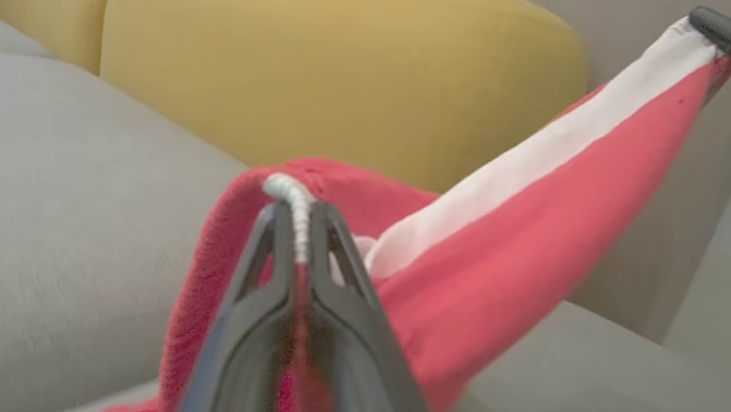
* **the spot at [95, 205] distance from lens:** 51.3 cm
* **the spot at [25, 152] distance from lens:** 58.4 cm
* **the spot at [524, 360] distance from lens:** 44.1 cm
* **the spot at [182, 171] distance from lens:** 67.3 cm
